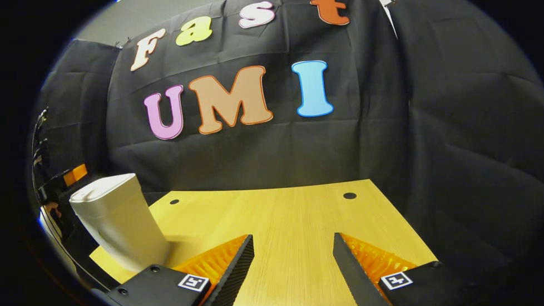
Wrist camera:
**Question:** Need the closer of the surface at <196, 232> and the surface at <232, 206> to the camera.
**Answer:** The surface at <196, 232> sits closer.

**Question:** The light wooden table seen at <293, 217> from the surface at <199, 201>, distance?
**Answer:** My estimate is 487 mm.

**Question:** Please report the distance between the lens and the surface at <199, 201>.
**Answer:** Somewhere near 829 mm.

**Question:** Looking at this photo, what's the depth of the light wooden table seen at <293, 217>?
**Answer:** 622 mm.

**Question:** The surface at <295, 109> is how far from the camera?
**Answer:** Roughly 835 mm from the viewpoint.

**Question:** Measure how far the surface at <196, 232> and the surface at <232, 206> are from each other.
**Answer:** Approximately 233 mm.

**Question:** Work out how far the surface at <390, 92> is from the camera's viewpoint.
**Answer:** Close to 740 mm.

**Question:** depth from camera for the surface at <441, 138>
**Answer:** I'd estimate 531 mm.

